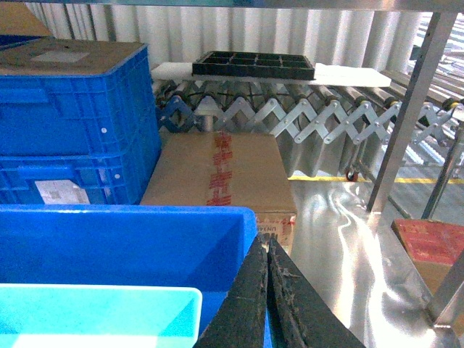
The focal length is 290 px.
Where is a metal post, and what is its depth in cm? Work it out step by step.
Location: (406, 109)
Endpoints: (400, 107), (418, 113)
Size in the image = √((418 - 400)² + (113 - 107)²) = 19 px
Real size ≈ 4.8 cm
Distance = focal length × real size / size in the image = 290 × 4.8 / 19 = 73.3 cm
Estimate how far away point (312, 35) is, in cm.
144.1
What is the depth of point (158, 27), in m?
1.461
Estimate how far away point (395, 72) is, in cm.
143.2
